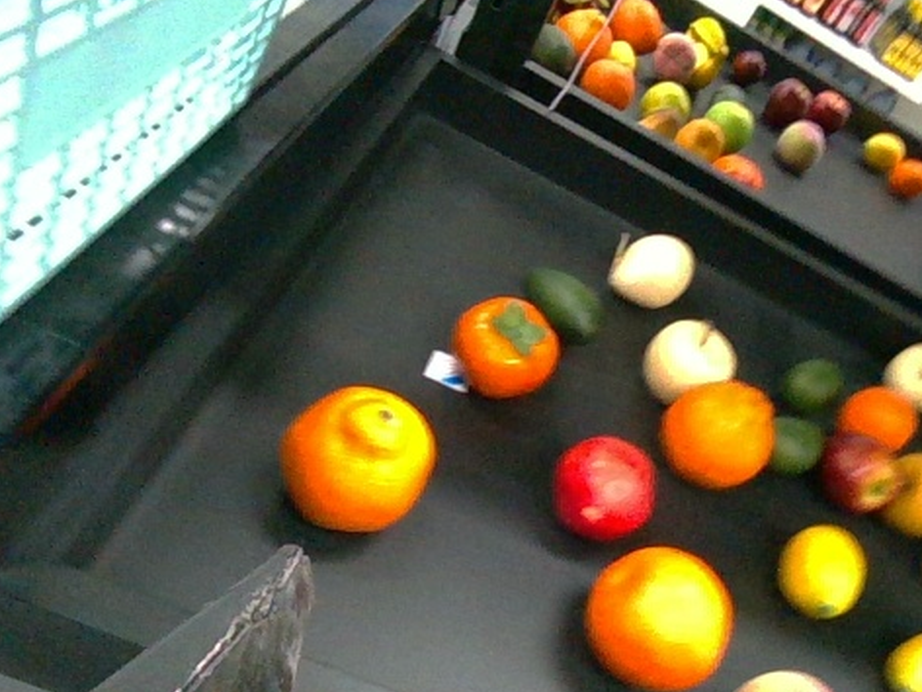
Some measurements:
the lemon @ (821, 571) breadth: 8cm
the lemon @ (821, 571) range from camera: 65cm
